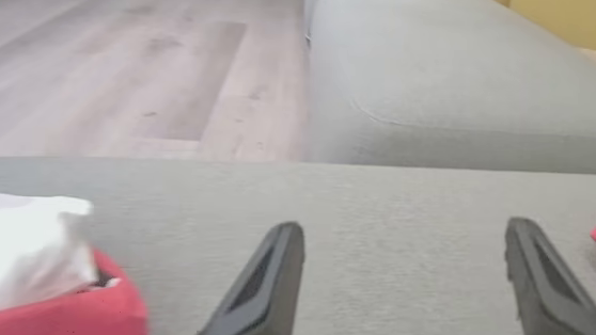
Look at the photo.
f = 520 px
Ranking point 349,49 and point 259,64 by distance from the camera, which comes out farther? Answer: point 259,64
Depth check: is point 76,166 in front of point 585,16 from the camera's point of view? Answer: Yep
How far apart are point 349,49 and point 199,114 in real space, point to point in m? Digits only. Answer: 0.692
Next: point 385,50 or point 194,13, which is closer to the camera? Answer: point 385,50
Tell me how far into the scene point 199,114 sits, measured from the camera. (Unit: m) Digits only. Answer: 1.514
